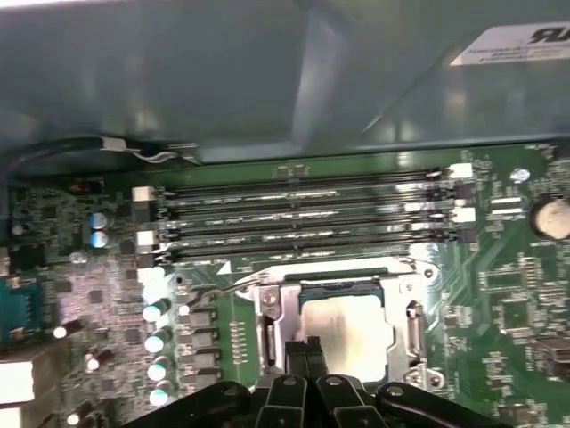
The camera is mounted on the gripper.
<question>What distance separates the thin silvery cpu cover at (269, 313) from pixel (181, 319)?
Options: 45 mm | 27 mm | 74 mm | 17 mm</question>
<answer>45 mm</answer>
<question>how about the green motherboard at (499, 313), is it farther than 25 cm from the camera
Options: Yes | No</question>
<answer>No</answer>
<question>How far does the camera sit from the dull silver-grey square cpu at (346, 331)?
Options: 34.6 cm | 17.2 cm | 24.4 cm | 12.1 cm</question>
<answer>17.2 cm</answer>
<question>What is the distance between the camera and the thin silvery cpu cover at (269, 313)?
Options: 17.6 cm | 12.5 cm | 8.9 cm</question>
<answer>17.6 cm</answer>
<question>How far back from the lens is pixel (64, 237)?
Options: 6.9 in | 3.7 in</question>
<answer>6.9 in</answer>
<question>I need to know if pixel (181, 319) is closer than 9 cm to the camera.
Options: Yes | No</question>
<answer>No</answer>
